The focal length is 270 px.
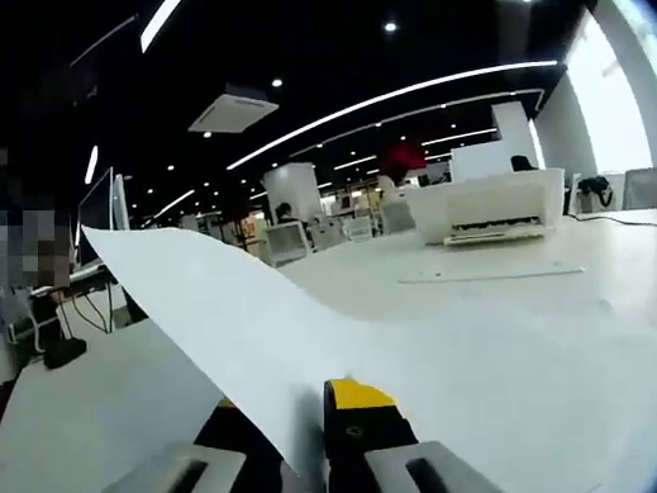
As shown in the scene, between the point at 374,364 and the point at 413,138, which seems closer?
the point at 374,364

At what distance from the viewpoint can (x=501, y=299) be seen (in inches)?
9.57

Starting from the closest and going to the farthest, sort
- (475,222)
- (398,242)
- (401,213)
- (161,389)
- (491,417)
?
(491,417) < (161,389) < (475,222) < (398,242) < (401,213)

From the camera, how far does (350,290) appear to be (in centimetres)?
41.3

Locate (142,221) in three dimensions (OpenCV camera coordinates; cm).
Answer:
(-393.4, -60.0, 466.8)

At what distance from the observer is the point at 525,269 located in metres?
0.305

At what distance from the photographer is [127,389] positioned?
18.1 centimetres

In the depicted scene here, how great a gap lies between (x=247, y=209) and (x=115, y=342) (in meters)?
4.719

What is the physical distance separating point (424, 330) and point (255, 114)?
3596 millimetres

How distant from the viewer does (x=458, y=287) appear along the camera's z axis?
31.5 cm

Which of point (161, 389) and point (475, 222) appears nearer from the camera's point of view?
point (161, 389)

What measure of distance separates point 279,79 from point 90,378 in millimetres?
3243

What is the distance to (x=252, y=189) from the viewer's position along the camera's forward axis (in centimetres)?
493.3

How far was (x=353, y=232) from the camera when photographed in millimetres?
1024

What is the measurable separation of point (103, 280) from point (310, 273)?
50.9 cm

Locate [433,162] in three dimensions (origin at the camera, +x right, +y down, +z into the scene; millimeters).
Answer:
(2237, -1772, 5148)

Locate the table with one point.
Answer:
[646,269]

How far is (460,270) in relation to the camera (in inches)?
15.13

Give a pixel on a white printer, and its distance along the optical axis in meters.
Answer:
[488,208], 0.566 meters
